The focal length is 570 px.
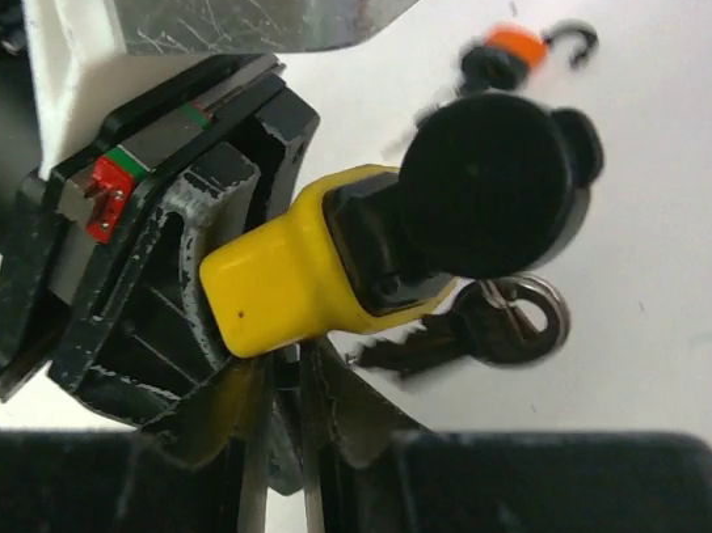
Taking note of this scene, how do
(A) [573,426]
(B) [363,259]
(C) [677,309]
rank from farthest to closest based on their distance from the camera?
(C) [677,309] > (A) [573,426] > (B) [363,259]

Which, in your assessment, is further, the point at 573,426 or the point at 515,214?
the point at 573,426

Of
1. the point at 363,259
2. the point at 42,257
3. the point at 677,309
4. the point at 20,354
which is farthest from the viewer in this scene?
the point at 677,309

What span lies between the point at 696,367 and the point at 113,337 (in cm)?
28.1

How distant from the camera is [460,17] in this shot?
0.455 meters

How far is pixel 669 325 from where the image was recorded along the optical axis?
1.025 ft

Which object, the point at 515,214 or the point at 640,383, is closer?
the point at 515,214

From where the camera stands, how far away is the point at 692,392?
0.965ft

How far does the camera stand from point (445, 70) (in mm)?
428

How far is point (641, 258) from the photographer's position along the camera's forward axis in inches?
13.11

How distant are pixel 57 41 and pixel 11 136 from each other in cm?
4.9

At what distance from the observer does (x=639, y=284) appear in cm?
32.5

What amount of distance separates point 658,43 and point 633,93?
0.169 ft

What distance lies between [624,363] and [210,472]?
11.57 inches

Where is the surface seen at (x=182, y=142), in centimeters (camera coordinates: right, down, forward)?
(-3.4, -2.4, 10.8)

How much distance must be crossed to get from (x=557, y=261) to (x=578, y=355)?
0.188 feet

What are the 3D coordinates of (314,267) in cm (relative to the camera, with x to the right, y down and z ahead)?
(-0.7, 0.0, 9.3)

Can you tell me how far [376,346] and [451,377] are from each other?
0.140 ft

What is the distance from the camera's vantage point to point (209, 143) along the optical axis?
0.112 m

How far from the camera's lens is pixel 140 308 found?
0.138m

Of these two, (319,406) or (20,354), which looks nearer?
(319,406)

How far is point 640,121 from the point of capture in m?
0.382

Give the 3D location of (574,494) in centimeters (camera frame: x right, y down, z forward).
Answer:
(1.2, 1.3, 3.4)
